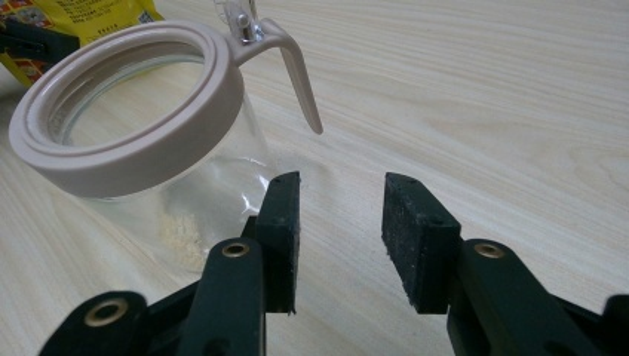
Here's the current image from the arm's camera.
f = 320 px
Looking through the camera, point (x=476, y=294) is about 0.060m away.
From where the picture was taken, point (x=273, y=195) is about 0.089m away.
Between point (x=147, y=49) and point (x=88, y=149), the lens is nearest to point (x=88, y=149).
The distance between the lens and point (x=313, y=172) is 0.195m.
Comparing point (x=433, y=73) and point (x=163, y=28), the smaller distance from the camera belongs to point (x=163, y=28).
